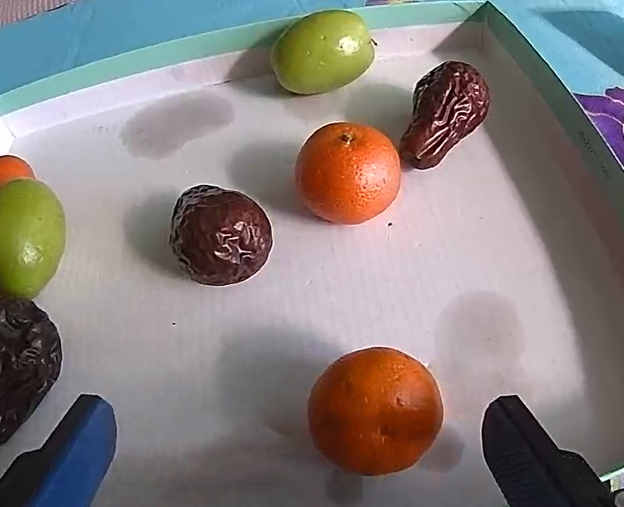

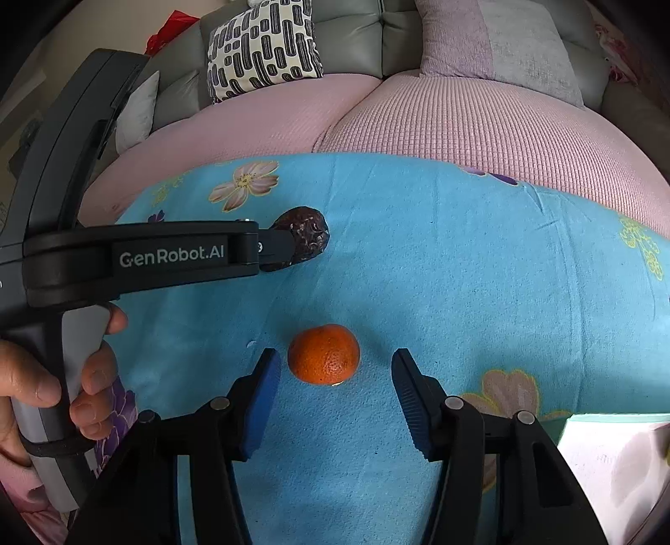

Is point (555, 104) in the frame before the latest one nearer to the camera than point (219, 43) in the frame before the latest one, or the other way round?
point (555, 104) in the frame before the latest one
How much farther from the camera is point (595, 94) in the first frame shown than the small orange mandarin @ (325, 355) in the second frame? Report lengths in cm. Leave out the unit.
10.8
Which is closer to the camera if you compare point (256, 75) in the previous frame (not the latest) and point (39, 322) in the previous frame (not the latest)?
point (39, 322) in the previous frame (not the latest)
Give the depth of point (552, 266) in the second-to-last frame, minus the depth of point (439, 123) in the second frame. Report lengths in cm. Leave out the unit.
-8.4
